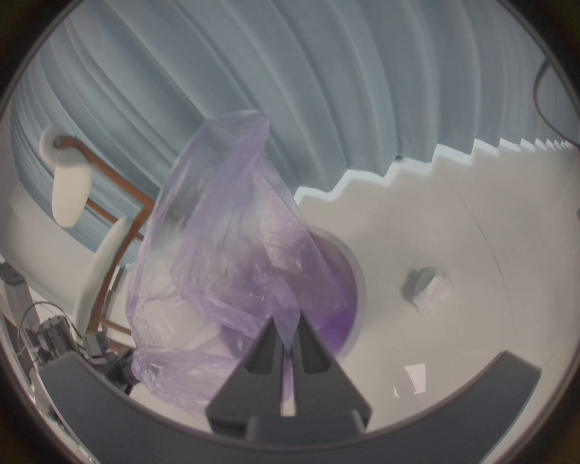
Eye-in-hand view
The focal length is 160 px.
[request] Estimate the camera's range to the point at <338, 93>. In metres, please.
[reply] ~0.323 meters
[request] What's the depth of the point at <327, 105> in this frame, in metres?
[reply] ~0.364 meters
[request] Estimate the distance between the camera and the point at <341, 213>. In metres, please.
[reply] ~0.503 meters
[request] What depth does the camera see the point at <311, 179> at, in metres?
[reply] ~0.527 meters
[request] Compute the depth of the point at <359, 285> in camera coordinates. In metres, please.
[reply] ~0.160 meters
[request] Going by depth from the camera, is the point at <382, 304> the nearer one relative to the point at <381, 223>?
[reply] yes
[request] Report the point-to-point distance between the point at <382, 304> and the point at <311, 179>. In metres, please.
[reply] ~0.434 meters
